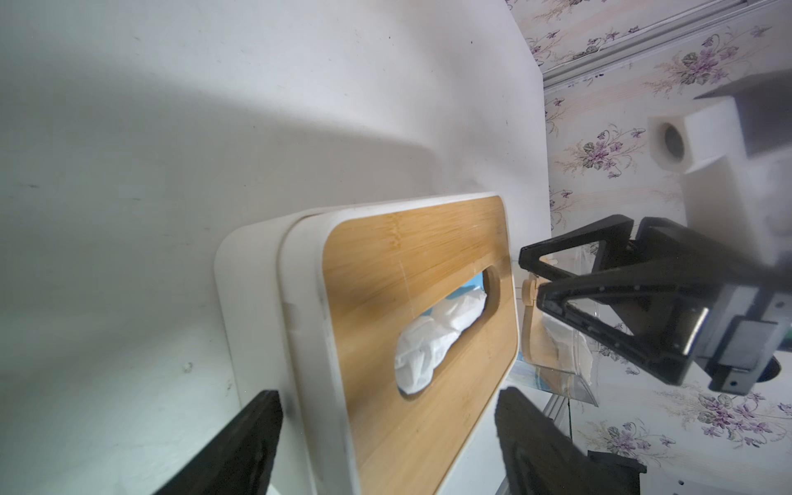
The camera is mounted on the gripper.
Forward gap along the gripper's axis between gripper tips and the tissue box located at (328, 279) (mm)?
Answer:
5 millimeters
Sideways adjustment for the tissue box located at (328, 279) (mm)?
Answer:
18 millimeters to the left
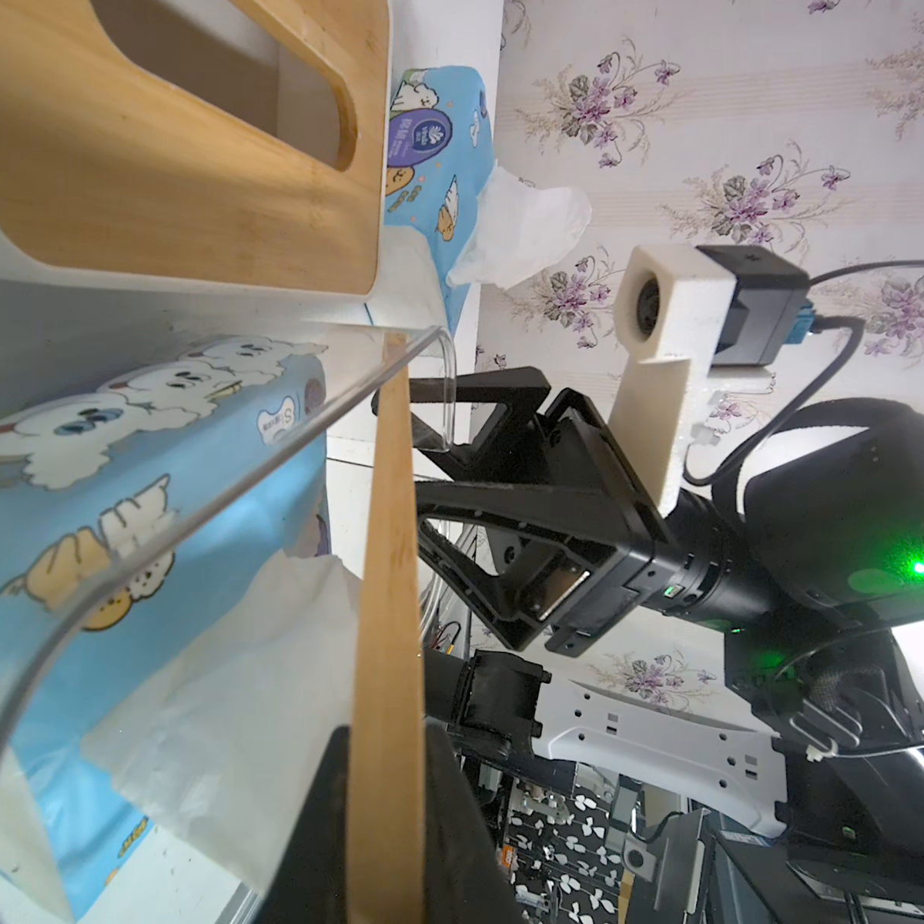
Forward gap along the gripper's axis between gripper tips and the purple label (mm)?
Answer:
304 millimeters
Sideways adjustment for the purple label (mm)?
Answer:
17 millimeters to the right
